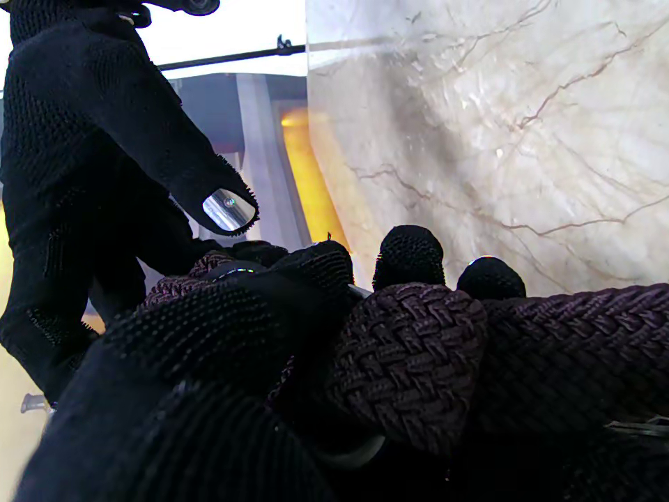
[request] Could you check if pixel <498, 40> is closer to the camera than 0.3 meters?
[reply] Yes
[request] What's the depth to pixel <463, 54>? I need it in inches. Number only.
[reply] 10.2
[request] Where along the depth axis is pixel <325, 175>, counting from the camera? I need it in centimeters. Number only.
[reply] 77.5
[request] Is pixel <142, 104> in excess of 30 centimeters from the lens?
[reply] No
